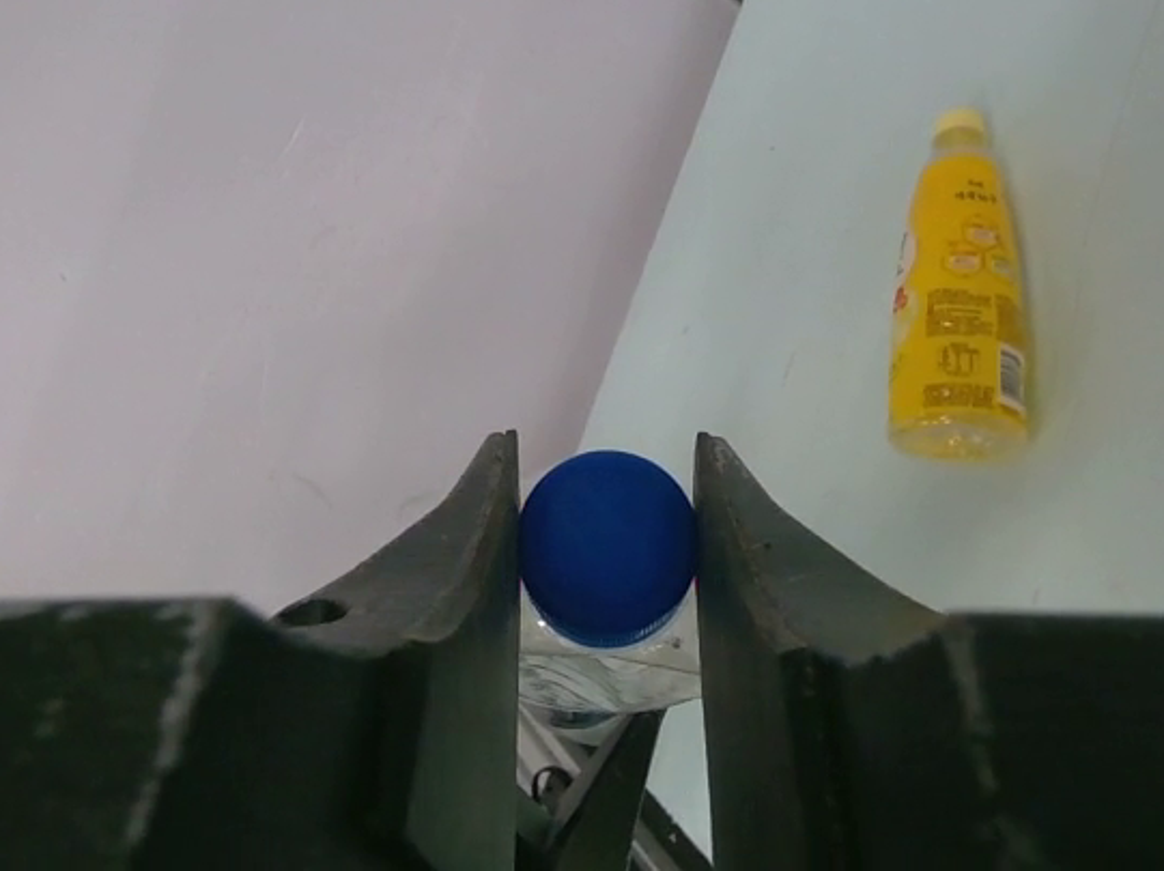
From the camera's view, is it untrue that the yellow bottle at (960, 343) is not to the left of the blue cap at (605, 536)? No.
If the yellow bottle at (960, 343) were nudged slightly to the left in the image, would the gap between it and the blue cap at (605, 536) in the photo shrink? Yes.
